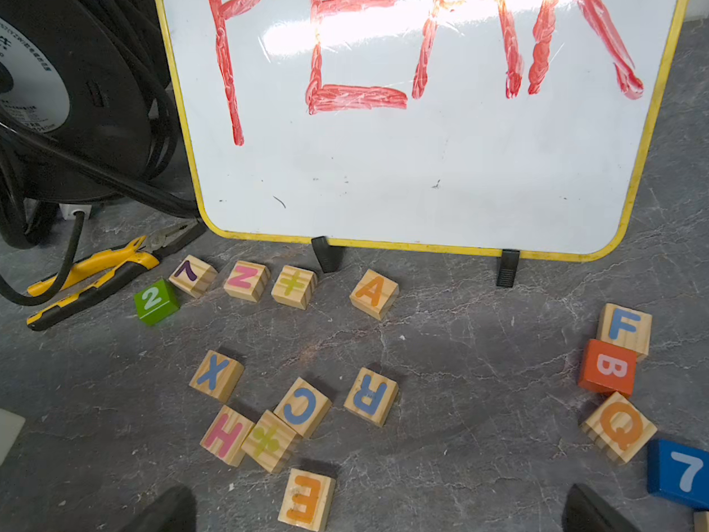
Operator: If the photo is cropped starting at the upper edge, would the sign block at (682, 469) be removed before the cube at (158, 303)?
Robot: no
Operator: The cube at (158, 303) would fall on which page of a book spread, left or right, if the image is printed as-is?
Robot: left
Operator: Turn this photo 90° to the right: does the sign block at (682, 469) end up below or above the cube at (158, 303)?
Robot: below
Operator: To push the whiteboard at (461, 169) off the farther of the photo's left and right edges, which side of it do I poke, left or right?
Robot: right
